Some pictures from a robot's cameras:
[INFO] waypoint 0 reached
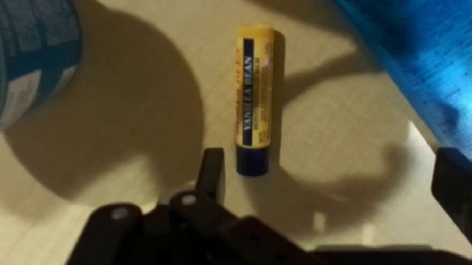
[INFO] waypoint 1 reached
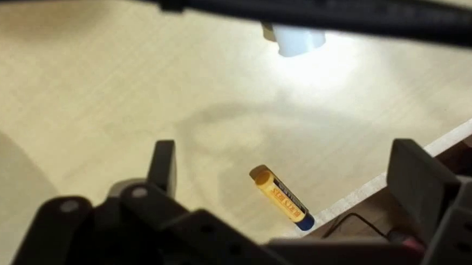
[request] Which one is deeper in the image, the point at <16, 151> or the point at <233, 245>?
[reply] the point at <16, 151>
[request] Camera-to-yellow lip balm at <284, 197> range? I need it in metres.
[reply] around 0.325 metres
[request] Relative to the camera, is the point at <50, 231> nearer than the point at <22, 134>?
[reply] yes
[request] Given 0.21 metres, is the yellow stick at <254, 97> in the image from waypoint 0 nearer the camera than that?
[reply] yes
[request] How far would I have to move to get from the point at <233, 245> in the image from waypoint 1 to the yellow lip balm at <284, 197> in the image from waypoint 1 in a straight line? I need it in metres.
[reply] around 0.241 metres
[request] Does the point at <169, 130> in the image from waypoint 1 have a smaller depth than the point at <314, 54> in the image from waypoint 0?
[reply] no
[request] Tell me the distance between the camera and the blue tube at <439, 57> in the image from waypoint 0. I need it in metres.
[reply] around 0.150 metres
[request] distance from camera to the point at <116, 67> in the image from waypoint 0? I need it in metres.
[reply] around 0.182 metres
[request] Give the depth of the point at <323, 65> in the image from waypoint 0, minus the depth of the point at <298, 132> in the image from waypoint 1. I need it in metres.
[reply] -0.137 metres
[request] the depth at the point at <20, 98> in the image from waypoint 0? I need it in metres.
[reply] around 0.137 metres
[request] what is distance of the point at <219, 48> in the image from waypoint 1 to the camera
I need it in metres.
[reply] around 0.266 metres
